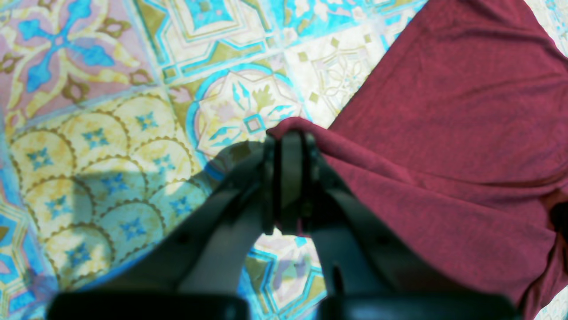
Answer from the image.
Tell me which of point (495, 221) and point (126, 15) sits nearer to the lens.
point (126, 15)

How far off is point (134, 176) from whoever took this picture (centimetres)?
14.3

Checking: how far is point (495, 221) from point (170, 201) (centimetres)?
26.3

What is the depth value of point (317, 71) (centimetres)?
19.0

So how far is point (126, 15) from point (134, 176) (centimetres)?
10.3

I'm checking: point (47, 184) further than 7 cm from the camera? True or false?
true

